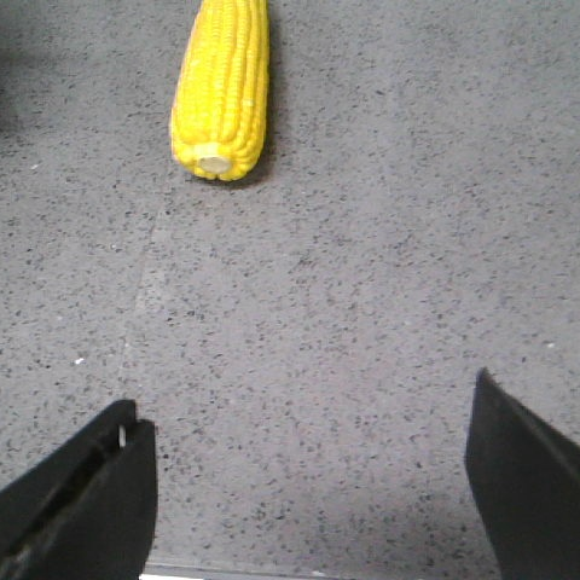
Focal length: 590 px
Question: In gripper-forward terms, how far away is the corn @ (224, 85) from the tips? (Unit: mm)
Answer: 235

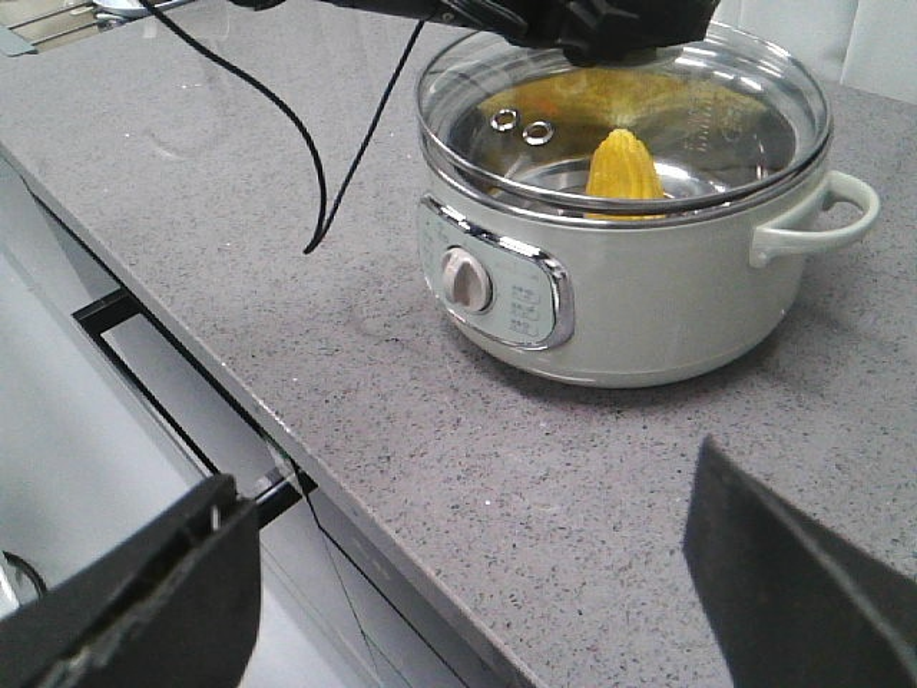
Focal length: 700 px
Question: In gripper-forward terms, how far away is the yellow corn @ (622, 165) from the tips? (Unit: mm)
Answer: 370

